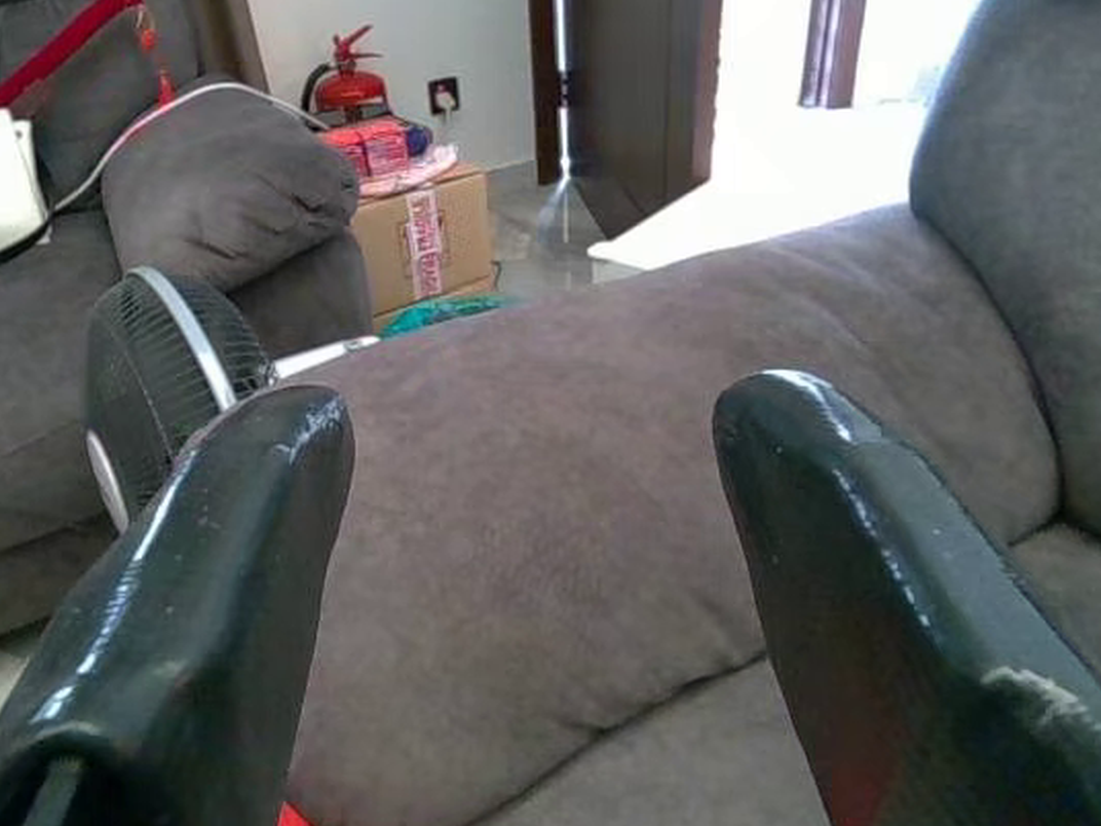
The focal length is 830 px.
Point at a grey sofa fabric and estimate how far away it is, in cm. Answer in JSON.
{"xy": [537, 588], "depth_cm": 42.0}
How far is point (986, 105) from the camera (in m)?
0.584
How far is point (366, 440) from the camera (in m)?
0.457
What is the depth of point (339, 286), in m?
0.966
